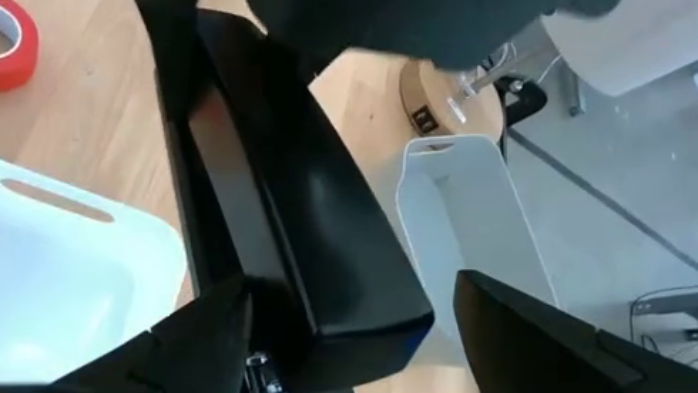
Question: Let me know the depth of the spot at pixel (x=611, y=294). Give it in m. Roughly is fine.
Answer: 2.42 m.

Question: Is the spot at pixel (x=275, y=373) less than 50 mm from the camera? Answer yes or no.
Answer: No.

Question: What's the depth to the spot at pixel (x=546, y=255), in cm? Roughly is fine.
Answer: 219 cm.

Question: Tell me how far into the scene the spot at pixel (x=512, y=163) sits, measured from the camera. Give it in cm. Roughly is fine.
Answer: 228 cm.

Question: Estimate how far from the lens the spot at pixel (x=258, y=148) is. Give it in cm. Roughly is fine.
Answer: 12 cm.

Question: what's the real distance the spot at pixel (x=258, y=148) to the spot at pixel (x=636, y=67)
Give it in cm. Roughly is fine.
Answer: 39 cm.

